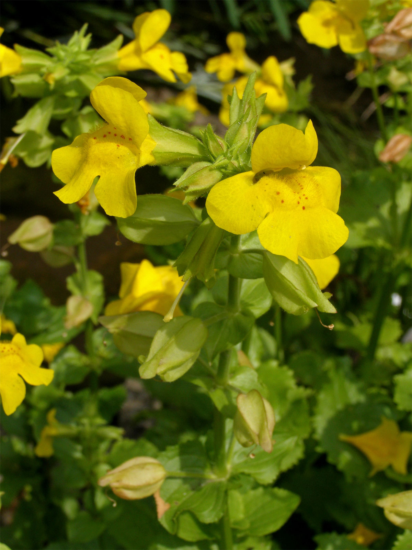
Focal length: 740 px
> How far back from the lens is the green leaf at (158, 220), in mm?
The depth is 166 millimetres.
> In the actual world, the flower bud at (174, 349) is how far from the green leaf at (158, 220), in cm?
I'd say 2.9 centimetres.
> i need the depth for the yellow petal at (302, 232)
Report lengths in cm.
Roughly 14.9 centimetres from the viewpoint.
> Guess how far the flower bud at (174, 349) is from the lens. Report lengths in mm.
The camera is 164 millimetres from the flower bud at (174, 349).
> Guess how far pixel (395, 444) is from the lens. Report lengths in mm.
Somewhere near 242 millimetres.
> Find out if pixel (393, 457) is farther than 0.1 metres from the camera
Yes.
